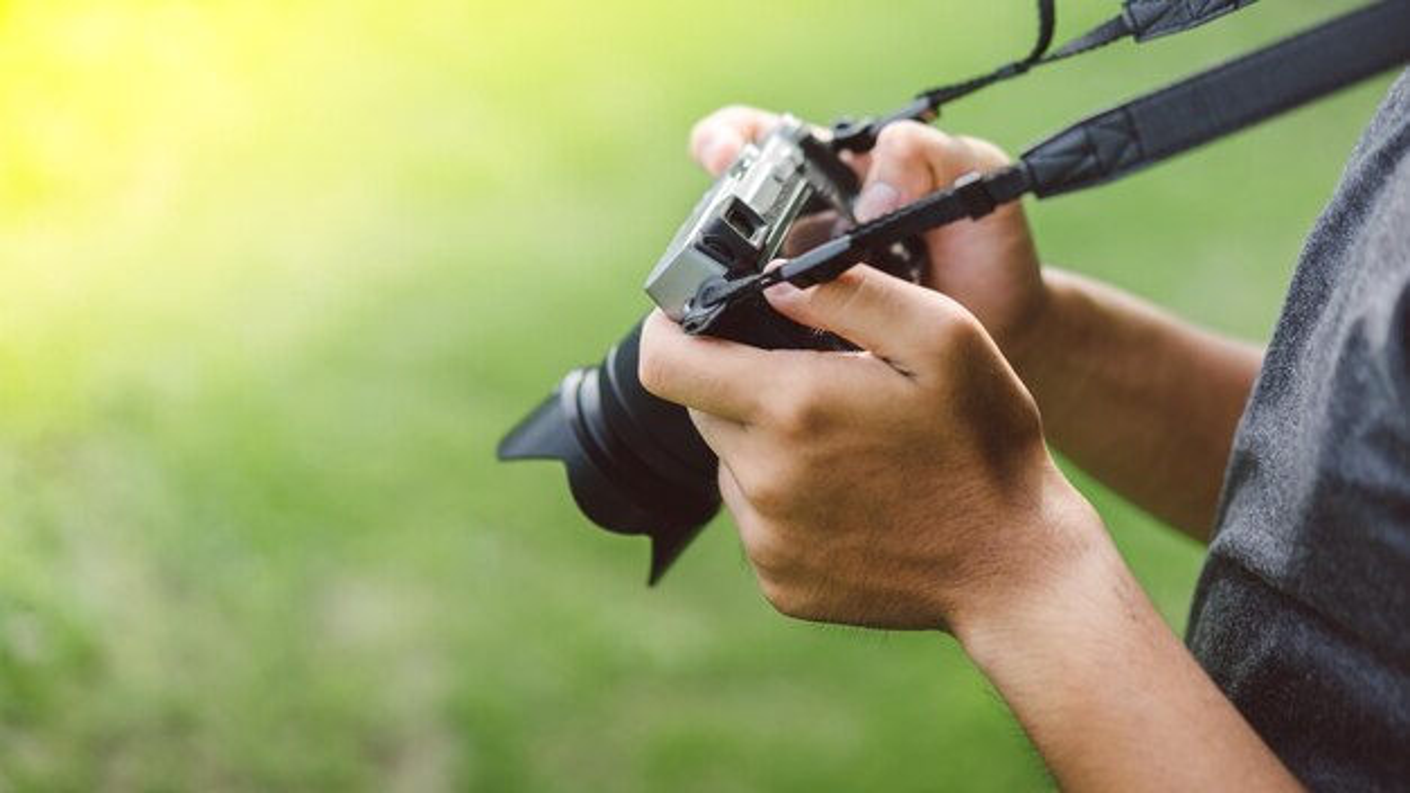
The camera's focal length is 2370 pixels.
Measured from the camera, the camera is 29.2 in away.
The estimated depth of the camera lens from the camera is 29.8 in.
